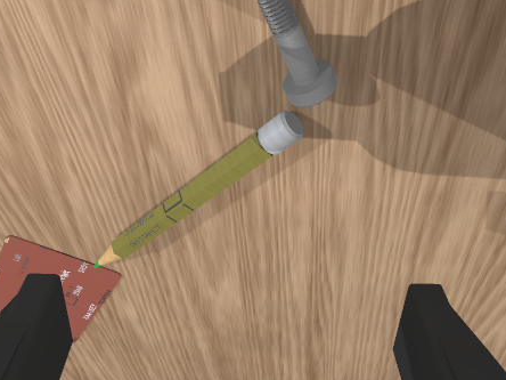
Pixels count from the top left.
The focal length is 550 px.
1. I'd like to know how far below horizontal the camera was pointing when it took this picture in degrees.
Approximately 43 degrees
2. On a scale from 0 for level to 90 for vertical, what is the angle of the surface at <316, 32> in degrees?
Approximately 0 degrees
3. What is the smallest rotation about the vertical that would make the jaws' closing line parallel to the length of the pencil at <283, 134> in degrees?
Approximately 49 degrees
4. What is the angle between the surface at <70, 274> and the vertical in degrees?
Approximately 90 degrees
